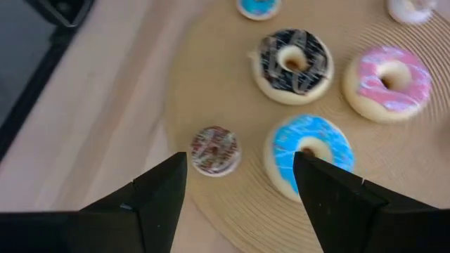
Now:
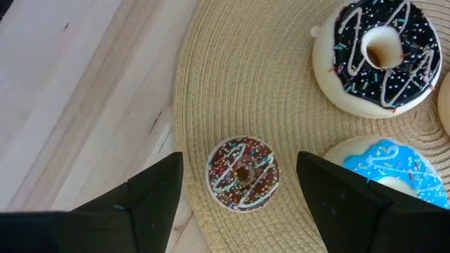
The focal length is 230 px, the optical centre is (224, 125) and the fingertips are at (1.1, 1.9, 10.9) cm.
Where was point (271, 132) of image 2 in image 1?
[230, 120]
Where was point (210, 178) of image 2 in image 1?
[192, 154]
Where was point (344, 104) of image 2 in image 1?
[274, 96]
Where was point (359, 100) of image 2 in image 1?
[282, 92]
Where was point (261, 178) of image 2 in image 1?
[225, 150]
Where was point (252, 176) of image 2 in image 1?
[220, 149]
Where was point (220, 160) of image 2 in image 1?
[197, 141]
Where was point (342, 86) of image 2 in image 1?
[270, 84]
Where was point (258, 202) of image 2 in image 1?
[226, 166]
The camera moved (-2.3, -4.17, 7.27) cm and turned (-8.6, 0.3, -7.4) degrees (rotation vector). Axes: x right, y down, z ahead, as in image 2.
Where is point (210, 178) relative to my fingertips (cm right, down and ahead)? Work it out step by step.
Same point in image 1: (192, 154)
Lens distortion: small
Corrected for the turn = (192, 154) rotated by (8.6, -0.3, 7.4) degrees = (190, 115)
Shift in y = 115 - 178 = -63 px
Pixels from centre = 115 - 125 = -10 px
Depth = (focal length * move down - pixels from centre * move ahead) / shift = (230 * (-4.17) - (-10) * 7.27) / (-63) = (-959.1 - (-72.7)) / (-63) = -886.4 / (-63) = 14.1 cm
Right of the camera = (x - centre x) * depth / focal length = (210 - 224) * 14.1 / 230 = -0.9 cm
Down from the camera = (y - centre y) * depth / focal length = (178 - 125) * 14.1 / 230 = 3.2 cm
Offset = (right, down, depth) - fingertips = (-0.9, 3.2, 14.1) - (1.1, 1.9, 10.9) = (-2.0, 1.3, 3.2) cm
If I closed now, would that point be between the fingertips? no
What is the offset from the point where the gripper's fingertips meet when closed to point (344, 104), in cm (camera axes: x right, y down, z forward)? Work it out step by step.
Same point in image 1: (274, 96)
Lens distortion: small
Corrected for the turn = (274, 96) rotated by (8.6, -0.3, 7.4) degrees = (280, 67)
Shift in x = 280 - 344 = -64 px
Pixels from centre = 280 - 224 = 56 px
Depth = (focal length * move right - pixels from centre * move ahead) / shift = (230 * (-2.3) - 56 * 7.27) / (-64) = (-529 - 407.12) / (-64) = -936.12 / (-64) = 14.6 cm
Right of the camera = (x - centre x) * depth / focal length = (344 - 224) * 14.6 / 230 = 7.6 cm
Down from the camera = (y - centre y) * depth / focal length = (104 - 125) * 14.6 / 230 = -1.3 cm
Offset = (right, down, depth) - fingertips = (7.6, -1.3, 14.6) - (1.1, 1.9, 10.9) = (6.5, -3.2, 3.7) cm
If I closed now, would that point be between the fingertips? no
